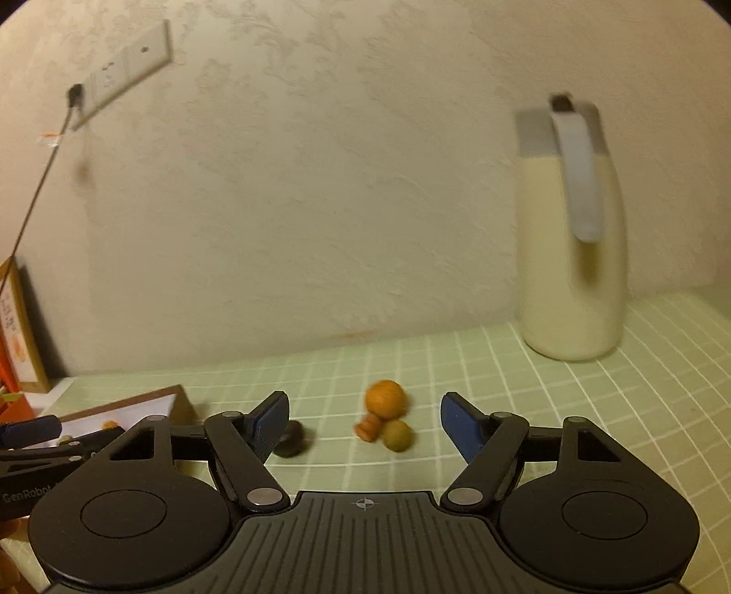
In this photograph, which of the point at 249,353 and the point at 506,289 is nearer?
the point at 506,289

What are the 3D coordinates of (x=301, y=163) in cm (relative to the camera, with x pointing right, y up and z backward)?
(-8.0, 19.2, -39.5)

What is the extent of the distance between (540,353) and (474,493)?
340 millimetres

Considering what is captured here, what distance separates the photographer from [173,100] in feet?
1.188

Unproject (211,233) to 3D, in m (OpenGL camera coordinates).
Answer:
(-0.220, 0.118, -0.444)

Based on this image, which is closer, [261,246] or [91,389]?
[261,246]

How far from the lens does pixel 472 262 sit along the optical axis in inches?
16.69

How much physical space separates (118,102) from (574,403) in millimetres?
738

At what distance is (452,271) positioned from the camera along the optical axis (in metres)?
0.433

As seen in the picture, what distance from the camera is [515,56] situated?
303 mm

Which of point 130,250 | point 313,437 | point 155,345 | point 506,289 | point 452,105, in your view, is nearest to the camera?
point 313,437

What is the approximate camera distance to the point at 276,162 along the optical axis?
397 mm

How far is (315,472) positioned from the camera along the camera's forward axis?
27.0cm

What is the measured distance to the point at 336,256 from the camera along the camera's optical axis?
44.2 centimetres

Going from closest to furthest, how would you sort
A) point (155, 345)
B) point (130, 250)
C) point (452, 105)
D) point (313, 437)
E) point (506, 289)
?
point (313, 437) → point (452, 105) → point (506, 289) → point (130, 250) → point (155, 345)

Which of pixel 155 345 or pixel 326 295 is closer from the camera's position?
pixel 326 295

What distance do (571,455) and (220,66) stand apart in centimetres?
52.4

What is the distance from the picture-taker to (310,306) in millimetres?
475

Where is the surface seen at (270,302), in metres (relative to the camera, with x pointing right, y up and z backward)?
(-0.136, 0.019, -0.479)

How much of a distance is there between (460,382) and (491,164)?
10.35 inches

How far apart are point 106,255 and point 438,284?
566 mm

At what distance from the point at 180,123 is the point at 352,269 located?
13.18 inches

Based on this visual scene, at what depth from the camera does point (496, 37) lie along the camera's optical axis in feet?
0.966
